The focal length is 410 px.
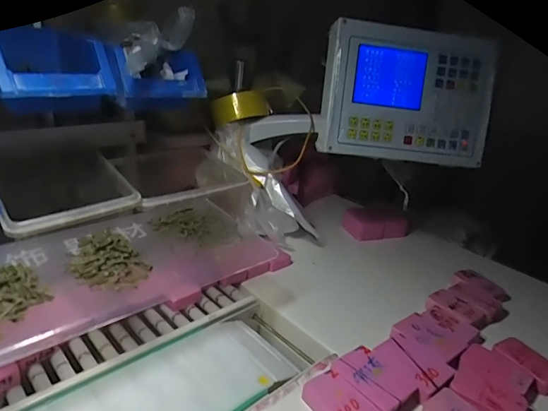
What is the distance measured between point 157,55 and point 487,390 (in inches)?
23.33

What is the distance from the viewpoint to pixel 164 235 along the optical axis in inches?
19.78

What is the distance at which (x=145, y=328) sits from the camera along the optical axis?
50.7 cm

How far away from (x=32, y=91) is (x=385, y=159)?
0.463 metres

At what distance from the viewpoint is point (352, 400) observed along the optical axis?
1.380 feet

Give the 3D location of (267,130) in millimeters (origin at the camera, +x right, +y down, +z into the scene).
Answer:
(-11, -134, 739)

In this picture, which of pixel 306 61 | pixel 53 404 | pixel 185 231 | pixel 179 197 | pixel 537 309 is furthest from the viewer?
pixel 306 61

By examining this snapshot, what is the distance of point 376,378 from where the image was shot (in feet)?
1.466

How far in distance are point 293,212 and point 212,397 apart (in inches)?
14.32

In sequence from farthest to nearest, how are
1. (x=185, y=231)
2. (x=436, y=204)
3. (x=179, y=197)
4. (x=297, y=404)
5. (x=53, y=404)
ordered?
(x=436, y=204) > (x=179, y=197) > (x=185, y=231) > (x=297, y=404) > (x=53, y=404)

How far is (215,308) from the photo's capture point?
22.08 inches

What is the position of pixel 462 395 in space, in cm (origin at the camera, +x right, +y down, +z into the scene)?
(20.4, 20.5, 44.4)

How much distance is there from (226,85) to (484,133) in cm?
43.0

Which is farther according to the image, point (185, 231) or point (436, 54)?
point (436, 54)

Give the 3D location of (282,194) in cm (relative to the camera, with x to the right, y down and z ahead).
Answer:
(1.5, -1.9, 71.5)

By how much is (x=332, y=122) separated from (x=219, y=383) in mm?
375

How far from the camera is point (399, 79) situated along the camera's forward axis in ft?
1.968

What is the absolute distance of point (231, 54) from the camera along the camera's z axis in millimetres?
1140

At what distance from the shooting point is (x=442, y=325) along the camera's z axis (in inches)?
21.47

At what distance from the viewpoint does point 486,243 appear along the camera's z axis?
0.861m

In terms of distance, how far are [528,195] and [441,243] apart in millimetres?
229

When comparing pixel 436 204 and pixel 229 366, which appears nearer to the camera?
pixel 229 366

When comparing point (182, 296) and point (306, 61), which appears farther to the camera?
point (306, 61)
